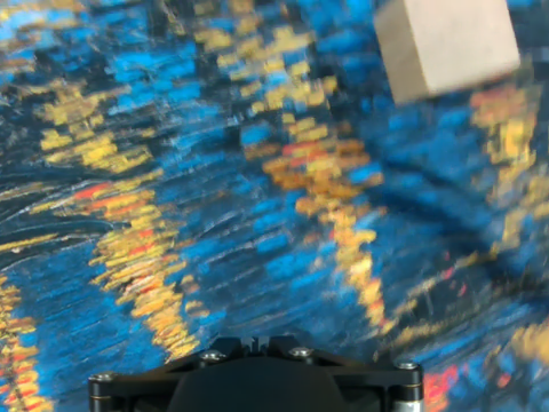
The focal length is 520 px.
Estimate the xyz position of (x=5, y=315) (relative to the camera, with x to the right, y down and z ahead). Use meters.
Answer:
(-0.187, 0.076, 0.354)

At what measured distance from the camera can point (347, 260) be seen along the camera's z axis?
0.37 m

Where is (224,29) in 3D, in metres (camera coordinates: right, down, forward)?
(-0.033, -0.119, 0.348)

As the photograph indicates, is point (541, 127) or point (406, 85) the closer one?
point (406, 85)

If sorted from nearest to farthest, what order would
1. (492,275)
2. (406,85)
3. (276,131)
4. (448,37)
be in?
1. (448,37)
2. (406,85)
3. (276,131)
4. (492,275)

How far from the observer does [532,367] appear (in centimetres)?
39.7

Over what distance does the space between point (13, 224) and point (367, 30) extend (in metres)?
0.28

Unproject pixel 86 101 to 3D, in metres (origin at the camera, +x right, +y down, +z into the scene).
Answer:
(-0.125, -0.070, 0.343)

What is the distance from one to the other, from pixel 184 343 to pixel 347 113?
0.655ft

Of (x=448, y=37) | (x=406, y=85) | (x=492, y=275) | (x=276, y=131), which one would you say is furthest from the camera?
(x=492, y=275)

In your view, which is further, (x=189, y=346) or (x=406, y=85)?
(x=189, y=346)

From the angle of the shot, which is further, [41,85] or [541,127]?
[541,127]

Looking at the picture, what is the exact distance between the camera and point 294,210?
366 mm

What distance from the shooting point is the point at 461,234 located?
0.38 m

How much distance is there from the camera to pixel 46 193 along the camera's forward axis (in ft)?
1.14

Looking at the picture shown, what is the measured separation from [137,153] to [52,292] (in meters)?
0.11

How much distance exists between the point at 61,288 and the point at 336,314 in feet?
0.64

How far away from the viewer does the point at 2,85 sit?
13.33 inches

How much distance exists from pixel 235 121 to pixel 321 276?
12.6 centimetres

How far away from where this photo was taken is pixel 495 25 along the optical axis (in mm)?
304

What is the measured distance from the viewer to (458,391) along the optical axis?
0.39 metres

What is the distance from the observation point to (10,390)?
14.14 inches

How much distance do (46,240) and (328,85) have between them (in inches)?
8.73
